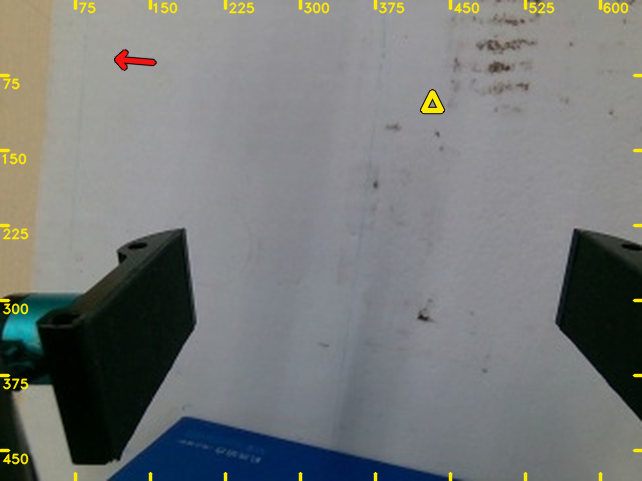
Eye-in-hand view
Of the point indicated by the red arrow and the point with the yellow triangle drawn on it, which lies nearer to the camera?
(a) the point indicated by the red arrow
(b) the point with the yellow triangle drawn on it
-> (b)
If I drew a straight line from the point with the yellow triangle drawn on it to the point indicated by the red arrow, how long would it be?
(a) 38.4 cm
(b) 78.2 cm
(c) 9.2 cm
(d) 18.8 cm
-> (d)
